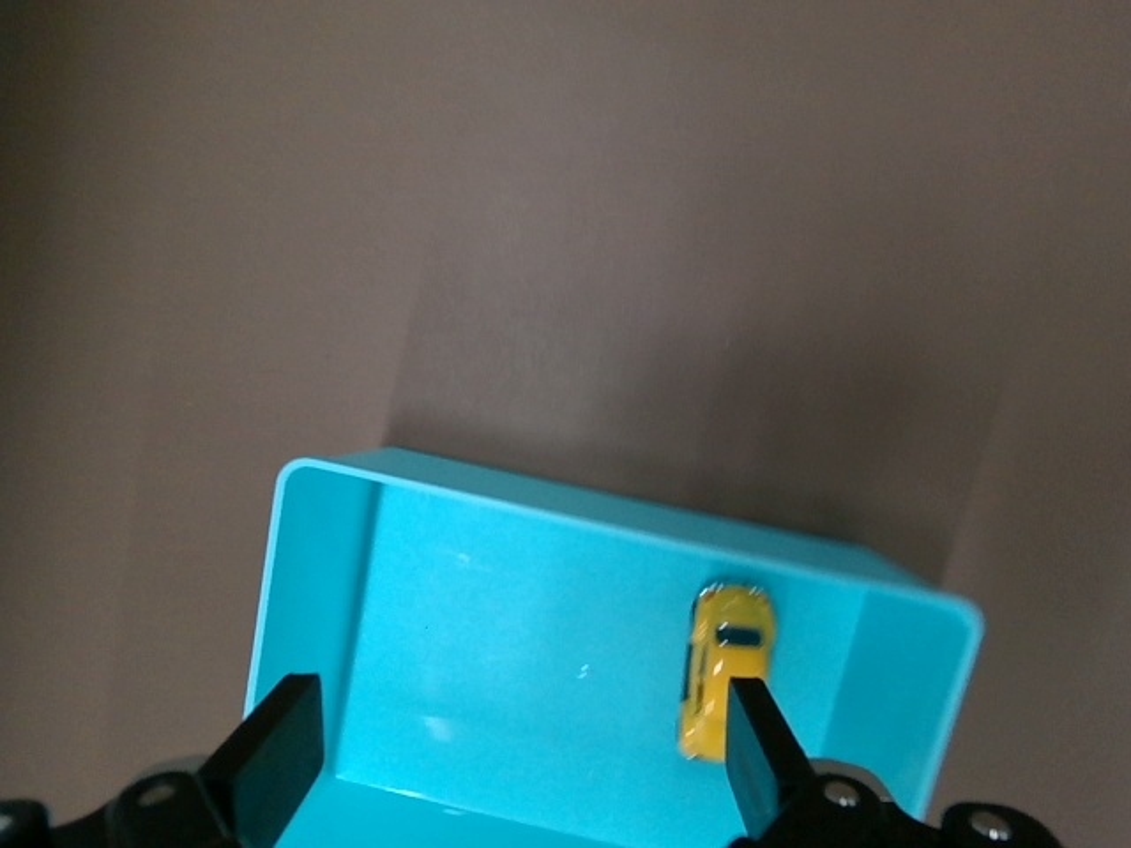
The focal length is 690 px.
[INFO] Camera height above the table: 39.2 cm.
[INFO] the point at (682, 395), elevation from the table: 0.0 cm.
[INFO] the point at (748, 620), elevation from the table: 2.7 cm.
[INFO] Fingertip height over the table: 23.9 cm.
